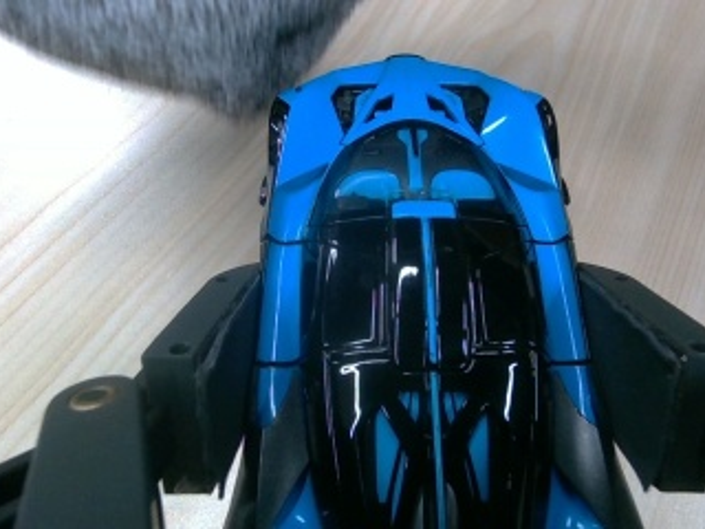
Input: Estimate depth: the spot at pixel (36, 95). Report lengths in centimetres.
Output: 21.5cm
Input: Could you estimate how far the spot at pixel (309, 329) is from the camera? Report lengths in centimetres.
Output: 7.9cm
Input: How much distance lies between the spot at pixel (476, 298) and the spot at pixel (309, 329), point to point? Report lengths in centimetres.
Output: 2.8cm
Input: Camera distance of the spot at pixel (210, 371)? Report lengths in centimetres.
Output: 6.4cm
